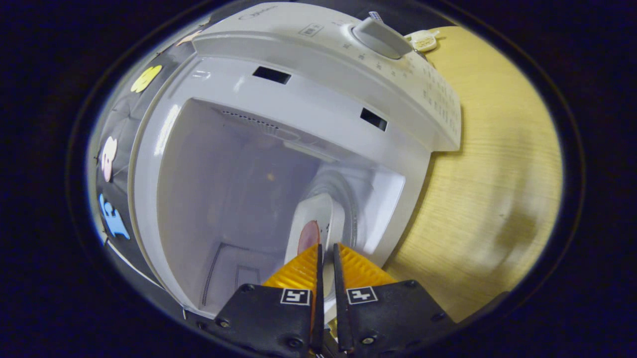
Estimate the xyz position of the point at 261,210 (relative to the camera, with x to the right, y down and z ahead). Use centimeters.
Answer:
(-14.2, 7.9, 36.8)

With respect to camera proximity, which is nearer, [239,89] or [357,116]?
[239,89]

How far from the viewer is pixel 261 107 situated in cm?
8.1

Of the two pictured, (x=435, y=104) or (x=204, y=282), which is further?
(x=204, y=282)

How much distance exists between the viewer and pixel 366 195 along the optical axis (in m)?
0.163

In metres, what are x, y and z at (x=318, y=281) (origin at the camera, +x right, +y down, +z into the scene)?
(-0.001, 0.067, 0.079)

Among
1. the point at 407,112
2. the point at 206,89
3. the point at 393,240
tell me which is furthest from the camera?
the point at 393,240

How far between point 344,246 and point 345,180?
0.325ft

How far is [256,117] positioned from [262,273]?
1.168ft

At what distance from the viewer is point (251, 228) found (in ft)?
1.190

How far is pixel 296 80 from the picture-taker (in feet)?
0.267

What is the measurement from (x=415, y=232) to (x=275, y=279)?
0.463 feet

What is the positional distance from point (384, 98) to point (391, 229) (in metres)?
0.124

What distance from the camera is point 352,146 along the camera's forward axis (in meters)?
0.104

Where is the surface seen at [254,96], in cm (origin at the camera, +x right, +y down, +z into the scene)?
(-3.9, -5.8, 7.7)

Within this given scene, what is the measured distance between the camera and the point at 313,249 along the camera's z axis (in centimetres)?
12.8

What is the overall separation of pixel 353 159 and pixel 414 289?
122mm

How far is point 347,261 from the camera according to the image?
10.5cm

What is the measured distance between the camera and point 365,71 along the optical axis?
0.211 feet

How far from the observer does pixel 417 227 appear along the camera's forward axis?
0.138 m

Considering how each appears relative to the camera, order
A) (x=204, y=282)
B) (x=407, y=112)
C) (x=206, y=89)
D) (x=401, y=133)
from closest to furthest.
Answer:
(x=206, y=89)
(x=407, y=112)
(x=401, y=133)
(x=204, y=282)

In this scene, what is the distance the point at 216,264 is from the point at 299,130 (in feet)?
1.095

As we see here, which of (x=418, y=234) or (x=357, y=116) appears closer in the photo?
(x=357, y=116)
